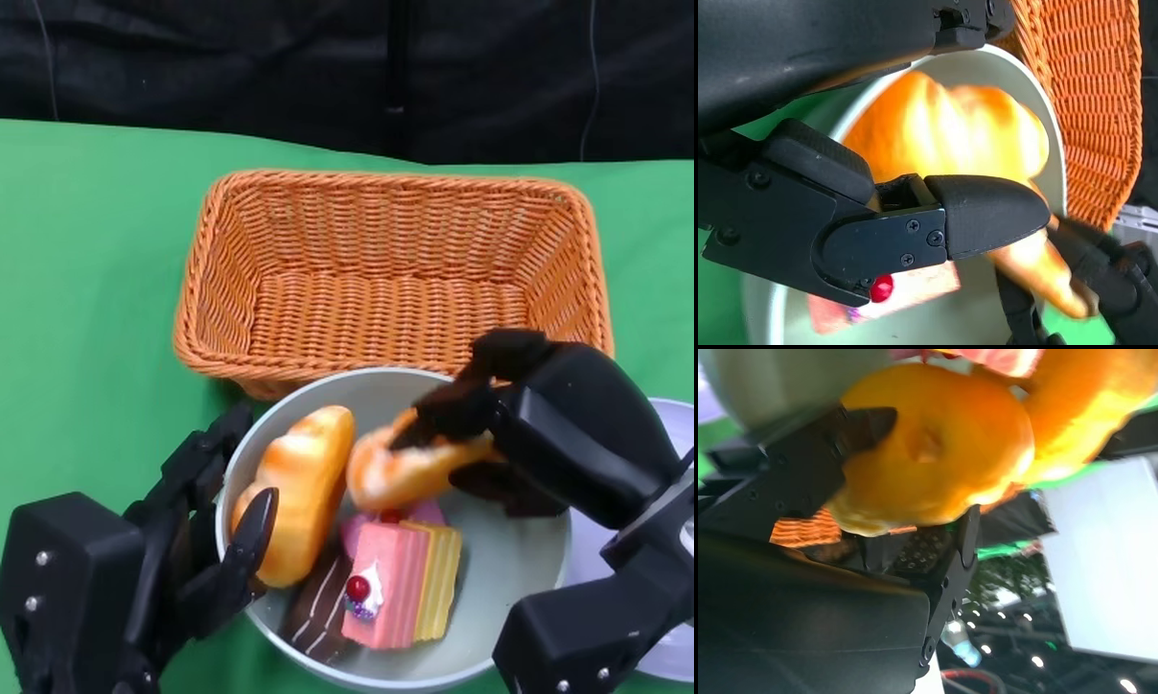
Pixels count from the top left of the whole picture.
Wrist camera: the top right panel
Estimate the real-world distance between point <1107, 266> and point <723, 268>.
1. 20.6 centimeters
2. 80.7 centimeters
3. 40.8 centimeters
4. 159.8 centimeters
1
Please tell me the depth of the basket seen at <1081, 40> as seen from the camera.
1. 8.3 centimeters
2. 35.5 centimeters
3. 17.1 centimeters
2
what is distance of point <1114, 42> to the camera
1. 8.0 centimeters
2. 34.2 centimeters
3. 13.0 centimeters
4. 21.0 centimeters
2
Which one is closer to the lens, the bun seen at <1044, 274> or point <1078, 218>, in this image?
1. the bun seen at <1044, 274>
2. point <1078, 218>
1
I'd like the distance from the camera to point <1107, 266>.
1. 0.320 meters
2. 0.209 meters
2
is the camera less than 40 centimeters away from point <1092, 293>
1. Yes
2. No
1
